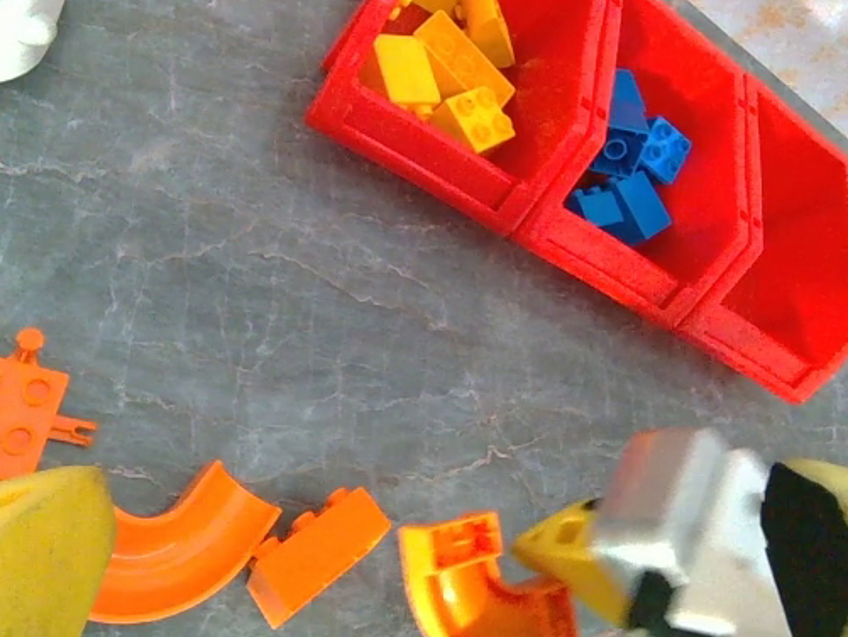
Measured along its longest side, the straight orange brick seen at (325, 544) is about 0.05m.
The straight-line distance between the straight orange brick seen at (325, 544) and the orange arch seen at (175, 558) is 0.05m.
